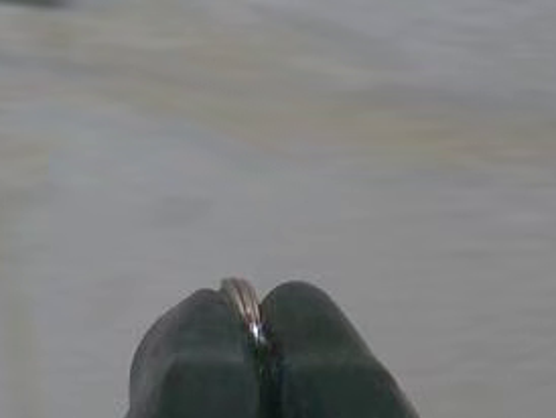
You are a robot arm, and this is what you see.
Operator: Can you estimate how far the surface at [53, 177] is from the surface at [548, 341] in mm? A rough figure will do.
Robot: The distance from the surface at [548, 341] to the surface at [53, 177] is 151 mm.
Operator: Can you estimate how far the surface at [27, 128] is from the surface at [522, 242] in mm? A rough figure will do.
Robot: The distance from the surface at [522, 242] to the surface at [27, 128] is 145 mm.
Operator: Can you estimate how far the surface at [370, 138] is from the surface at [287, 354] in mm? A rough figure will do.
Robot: The distance from the surface at [287, 354] to the surface at [370, 138] is 141 mm.
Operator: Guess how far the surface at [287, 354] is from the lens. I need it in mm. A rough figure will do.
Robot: The distance between the lens and the surface at [287, 354] is 78 mm.
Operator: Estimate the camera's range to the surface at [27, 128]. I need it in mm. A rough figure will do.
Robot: The surface at [27, 128] has a depth from the camera of 244 mm.
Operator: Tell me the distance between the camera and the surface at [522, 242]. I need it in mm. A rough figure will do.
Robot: The camera is separated from the surface at [522, 242] by 214 mm.
